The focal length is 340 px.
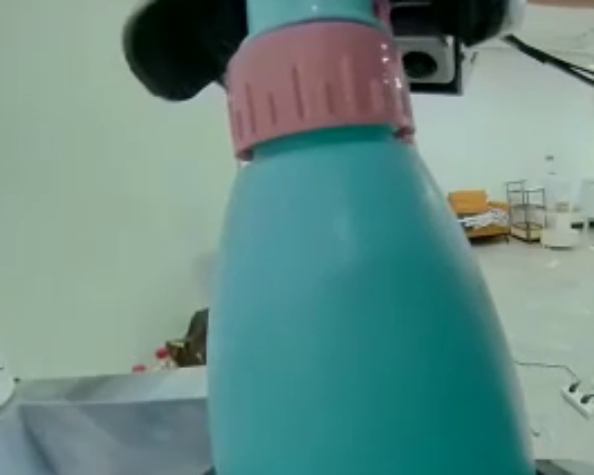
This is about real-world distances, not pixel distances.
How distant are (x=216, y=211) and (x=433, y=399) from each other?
5.976 ft

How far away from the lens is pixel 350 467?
2.16 inches

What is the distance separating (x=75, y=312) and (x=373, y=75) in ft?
3.078

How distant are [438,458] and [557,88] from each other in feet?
18.246

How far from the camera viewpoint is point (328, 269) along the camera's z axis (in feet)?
0.211

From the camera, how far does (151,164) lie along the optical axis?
1.258 meters

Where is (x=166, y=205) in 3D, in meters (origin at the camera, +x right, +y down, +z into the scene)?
(-0.497, -0.130, 1.333)

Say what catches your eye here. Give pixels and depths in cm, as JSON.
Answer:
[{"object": "pink collar", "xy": [319, 90], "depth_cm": 7.4}]

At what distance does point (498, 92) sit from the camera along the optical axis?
156.32 inches

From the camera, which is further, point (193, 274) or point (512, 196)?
point (512, 196)

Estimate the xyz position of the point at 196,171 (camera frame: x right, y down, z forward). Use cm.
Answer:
(-46.9, -30.9, 162.9)

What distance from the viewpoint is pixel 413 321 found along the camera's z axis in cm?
5.9

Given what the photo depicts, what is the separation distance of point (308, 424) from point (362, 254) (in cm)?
3.5

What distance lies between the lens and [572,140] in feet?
12.157

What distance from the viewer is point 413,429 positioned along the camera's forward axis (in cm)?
5.4

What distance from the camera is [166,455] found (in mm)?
259

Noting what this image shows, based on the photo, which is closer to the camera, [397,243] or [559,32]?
[397,243]

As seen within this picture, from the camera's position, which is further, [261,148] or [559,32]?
[559,32]
